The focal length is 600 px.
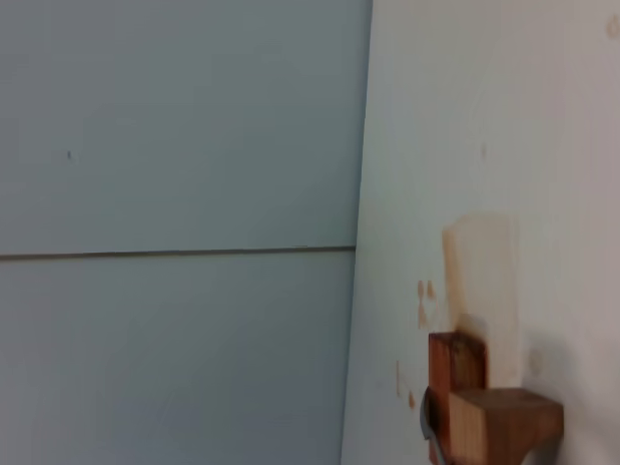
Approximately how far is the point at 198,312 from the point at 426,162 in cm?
24.5

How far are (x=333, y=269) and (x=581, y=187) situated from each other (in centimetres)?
31.7

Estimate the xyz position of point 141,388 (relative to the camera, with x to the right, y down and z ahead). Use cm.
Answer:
(-13.9, 12.9, 50.6)

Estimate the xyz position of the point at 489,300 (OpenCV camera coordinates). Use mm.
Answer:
(77, 29, 261)

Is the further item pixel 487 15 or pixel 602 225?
pixel 487 15

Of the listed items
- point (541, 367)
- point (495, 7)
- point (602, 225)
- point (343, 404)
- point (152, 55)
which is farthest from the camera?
point (343, 404)

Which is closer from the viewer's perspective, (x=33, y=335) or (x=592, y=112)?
(x=592, y=112)

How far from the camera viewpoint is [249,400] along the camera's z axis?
1.719 feet

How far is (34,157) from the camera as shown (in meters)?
0.447

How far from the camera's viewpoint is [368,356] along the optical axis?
466 millimetres

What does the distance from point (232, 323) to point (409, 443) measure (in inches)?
7.39

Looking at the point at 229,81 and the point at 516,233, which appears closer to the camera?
the point at 516,233

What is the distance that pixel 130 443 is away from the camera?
20.39 inches

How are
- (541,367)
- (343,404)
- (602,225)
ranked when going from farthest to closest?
(343,404) > (541,367) > (602,225)

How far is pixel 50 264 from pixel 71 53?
158mm

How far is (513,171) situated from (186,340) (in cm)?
33.8

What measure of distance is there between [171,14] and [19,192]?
17.1 cm

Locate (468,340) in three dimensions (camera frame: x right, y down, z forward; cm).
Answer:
(7.1, 4.8, 27.2)

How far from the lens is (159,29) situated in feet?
1.432

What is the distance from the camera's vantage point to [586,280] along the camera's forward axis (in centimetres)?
19.3

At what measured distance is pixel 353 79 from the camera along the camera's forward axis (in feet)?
1.517

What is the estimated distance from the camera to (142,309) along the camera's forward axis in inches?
19.24

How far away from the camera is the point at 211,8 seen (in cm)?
43.7
